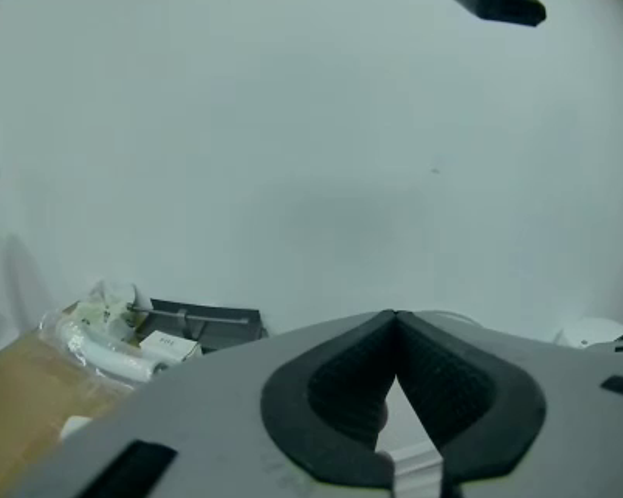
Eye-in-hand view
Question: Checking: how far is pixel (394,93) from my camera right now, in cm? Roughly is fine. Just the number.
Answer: 41

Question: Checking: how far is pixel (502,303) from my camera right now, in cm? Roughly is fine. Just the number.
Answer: 51

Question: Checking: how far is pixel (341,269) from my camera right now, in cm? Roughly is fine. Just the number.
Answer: 52

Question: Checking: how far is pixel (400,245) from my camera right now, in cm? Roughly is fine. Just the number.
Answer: 50

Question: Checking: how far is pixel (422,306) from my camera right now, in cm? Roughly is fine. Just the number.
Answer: 53

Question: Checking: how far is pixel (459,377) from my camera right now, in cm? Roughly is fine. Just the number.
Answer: 6

